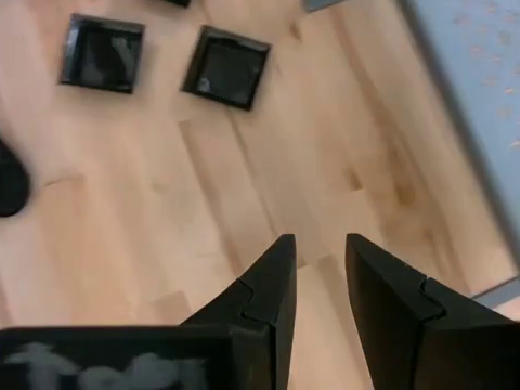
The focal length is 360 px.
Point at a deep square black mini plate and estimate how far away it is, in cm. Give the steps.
Location: (103, 48)
Edge pixels: (63, 48), (138, 59)
Size in the image = √((138 - 63)² + (59 - 48)²) = 76 px
Actual size ≈ 6.3 cm
Depth = focal length × actual size / size in the image = 360 × 6.3 / 76 = 29.8 cm
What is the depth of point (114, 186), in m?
0.30
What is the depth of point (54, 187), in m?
0.29
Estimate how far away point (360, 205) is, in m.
0.31
